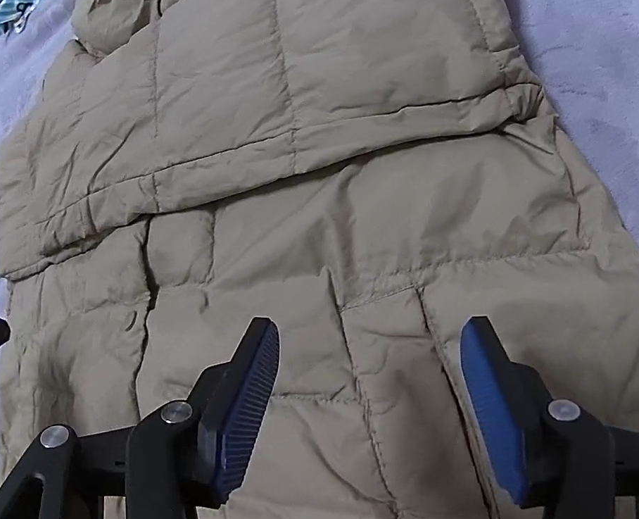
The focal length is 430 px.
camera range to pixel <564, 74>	175 mm.
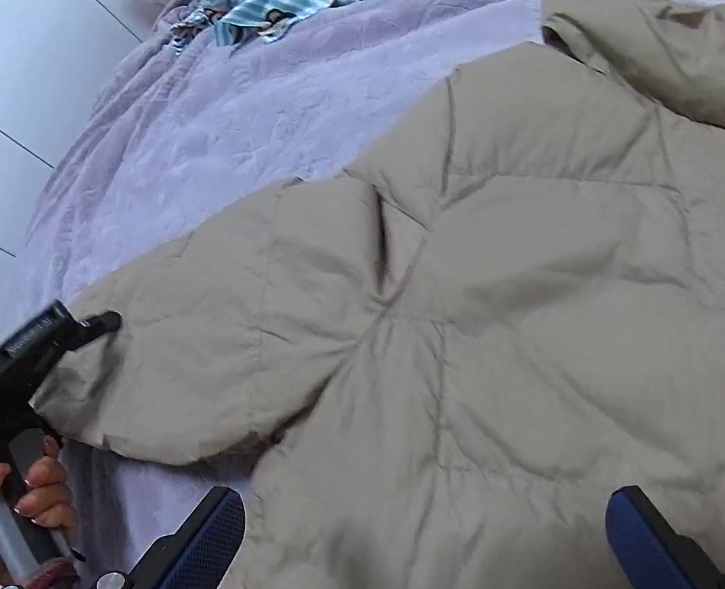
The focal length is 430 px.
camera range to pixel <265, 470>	178 mm.
